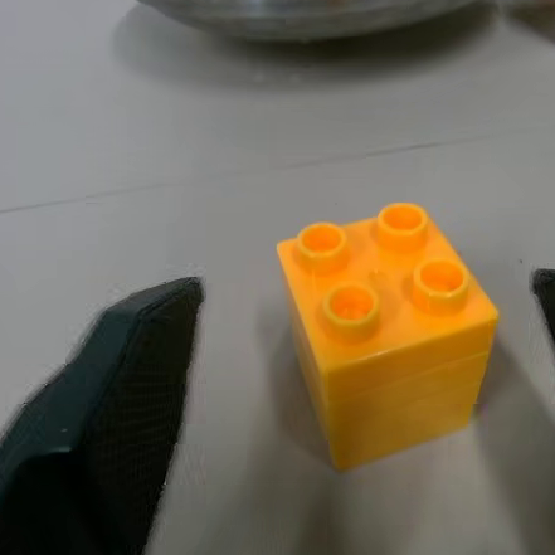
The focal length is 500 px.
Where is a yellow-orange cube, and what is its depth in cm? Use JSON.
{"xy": [385, 313], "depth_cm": 8.9}
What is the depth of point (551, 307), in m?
0.096
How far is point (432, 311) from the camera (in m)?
0.088
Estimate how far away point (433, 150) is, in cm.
19.0
